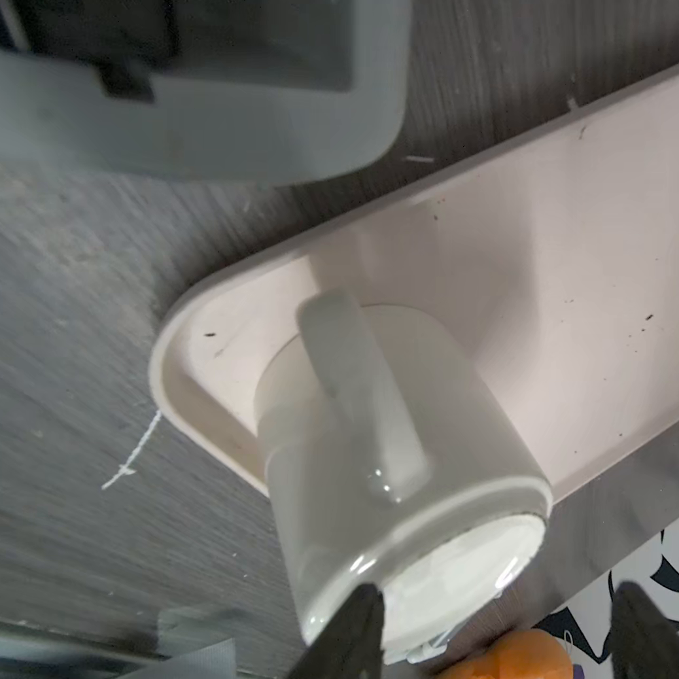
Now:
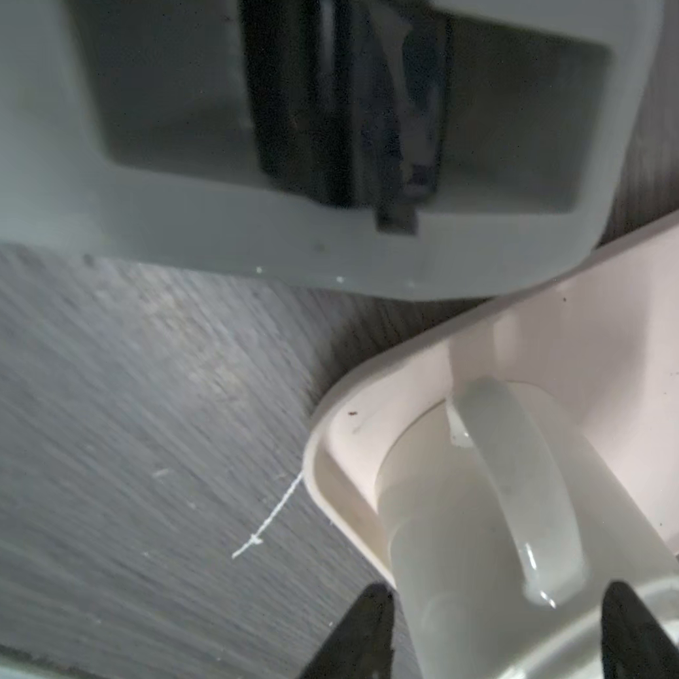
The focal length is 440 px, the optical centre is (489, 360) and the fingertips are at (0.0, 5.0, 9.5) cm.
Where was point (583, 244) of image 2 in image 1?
[382, 134]
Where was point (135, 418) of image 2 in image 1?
out of view
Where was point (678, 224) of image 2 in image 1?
[542, 136]
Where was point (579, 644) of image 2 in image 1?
[426, 532]
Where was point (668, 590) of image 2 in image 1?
[519, 488]
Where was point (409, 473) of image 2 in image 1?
[283, 398]
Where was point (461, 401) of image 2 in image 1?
[301, 316]
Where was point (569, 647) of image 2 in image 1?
[415, 535]
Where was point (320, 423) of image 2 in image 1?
[159, 341]
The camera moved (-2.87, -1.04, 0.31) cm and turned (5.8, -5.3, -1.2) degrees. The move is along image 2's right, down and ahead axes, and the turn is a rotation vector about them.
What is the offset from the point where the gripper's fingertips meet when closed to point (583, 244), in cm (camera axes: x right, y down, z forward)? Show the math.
In image 1: (382, 134)
Lens distortion: small
Corrected for the turn = (382, 134) rotated by (-5.8, 5.3, 1.2) degrees = (432, 189)
Disparity in x = 432 − 583 = -151 px
Pixels from centre = 432 − 489 = -57 px
Depth = (focal length × move right − pixels from centre × move ahead) ÷ disparity = (440 × (-2.87) − (-57) × 0.31) ÷ (-151) = (-1262.8 − (-17.67)) ÷ (-151) = -1245.13 ÷ (-151) = 8.2 cm
Right of the camera ≈ 1.8 cm
Down from the camera ≈ -2.0 cm
From the fingertips = (right, down, depth) − fingertips = (1.8, -2.0, 8.2) − (0.0, 5.0, 9.5) = (1.8, -7.0, -1.3) cm
If I closed now, would that point be between the fingertips? no
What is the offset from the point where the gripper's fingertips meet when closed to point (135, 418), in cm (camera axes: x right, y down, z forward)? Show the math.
In image 1: out of view, so can't triangulate
Depth by eye ≈ 11.0 cm
Right of the camera = (x − centre x) × depth ÷ focal length = (135 − 489) × 11.0 ÷ 440 = -8.8 cm
Down from the camera = (y − centre y) × depth ÷ focal length = (418 − 360) × 11.0 ÷ 440 = 1.4 cm
From the fingertips = (right, down, depth) − fingertips = (-8.8, 1.4, 11.0) − (0.0, 5.0, 9.5) = (-8.8, -3.6, 1.5) cm
If I closed now, would that point be between the fingertips? no
